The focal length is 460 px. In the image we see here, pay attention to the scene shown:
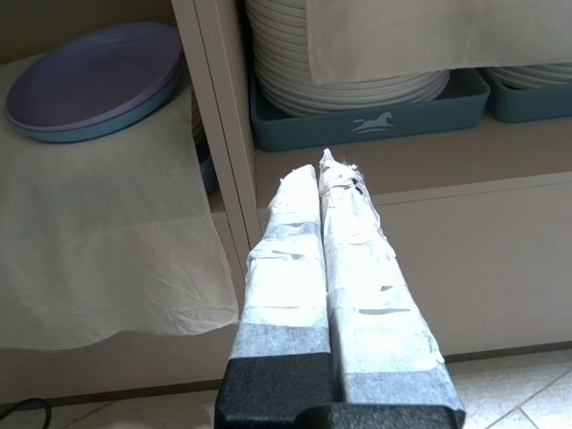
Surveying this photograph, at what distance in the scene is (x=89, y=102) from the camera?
459mm

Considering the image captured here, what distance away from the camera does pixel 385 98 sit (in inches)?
18.27

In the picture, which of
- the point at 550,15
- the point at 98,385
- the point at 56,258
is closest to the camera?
the point at 550,15

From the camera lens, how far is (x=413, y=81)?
45.7cm

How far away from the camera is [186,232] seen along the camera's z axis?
450 mm

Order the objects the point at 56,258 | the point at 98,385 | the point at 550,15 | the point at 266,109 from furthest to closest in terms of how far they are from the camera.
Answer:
the point at 98,385 → the point at 266,109 → the point at 56,258 → the point at 550,15

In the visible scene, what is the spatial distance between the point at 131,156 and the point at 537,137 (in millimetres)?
416

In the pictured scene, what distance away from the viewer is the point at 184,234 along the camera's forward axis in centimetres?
45.2

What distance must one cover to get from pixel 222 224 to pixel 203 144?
8.2 centimetres

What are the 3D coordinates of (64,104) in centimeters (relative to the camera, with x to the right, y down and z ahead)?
(-23.0, -11.4, 46.2)

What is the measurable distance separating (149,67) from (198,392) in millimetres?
497

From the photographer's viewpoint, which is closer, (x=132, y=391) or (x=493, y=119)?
(x=493, y=119)

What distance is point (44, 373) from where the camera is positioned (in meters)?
0.644

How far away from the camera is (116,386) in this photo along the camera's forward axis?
2.233ft

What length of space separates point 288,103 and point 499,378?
51.8 cm

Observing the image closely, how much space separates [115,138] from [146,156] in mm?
35

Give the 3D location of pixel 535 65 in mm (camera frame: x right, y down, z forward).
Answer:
(252, -151, 452)

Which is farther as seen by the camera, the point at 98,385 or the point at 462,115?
the point at 98,385

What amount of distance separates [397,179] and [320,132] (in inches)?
3.82

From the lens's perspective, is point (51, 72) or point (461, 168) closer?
point (461, 168)

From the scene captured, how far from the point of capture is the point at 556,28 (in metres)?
0.414

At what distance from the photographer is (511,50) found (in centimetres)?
43.5

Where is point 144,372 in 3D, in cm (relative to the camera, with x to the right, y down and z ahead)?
(-20.5, 22.8, 65.6)
